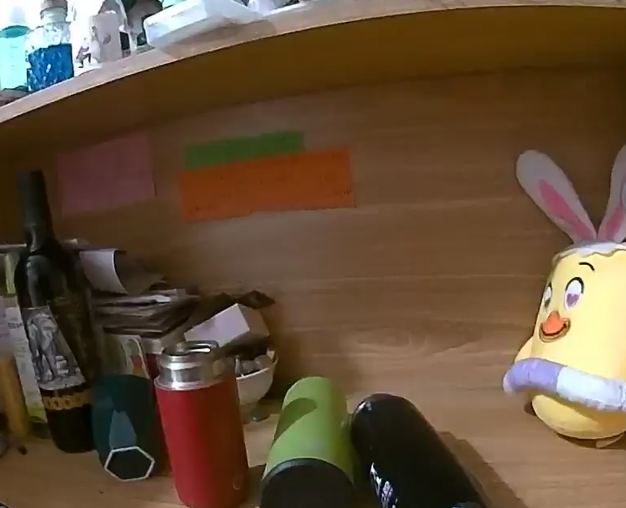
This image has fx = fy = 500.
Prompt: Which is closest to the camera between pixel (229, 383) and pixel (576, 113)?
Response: pixel (229, 383)

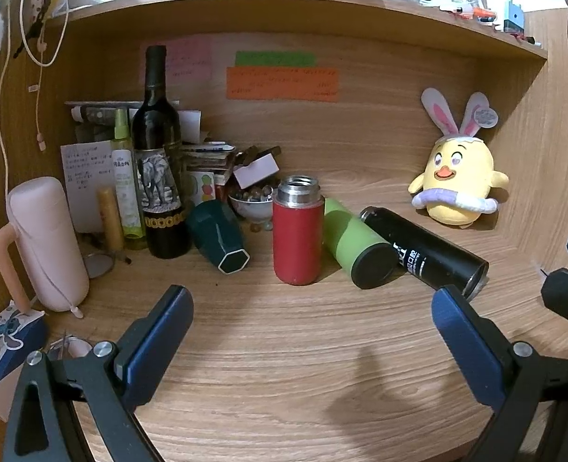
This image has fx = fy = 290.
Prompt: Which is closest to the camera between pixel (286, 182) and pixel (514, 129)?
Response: pixel (286, 182)

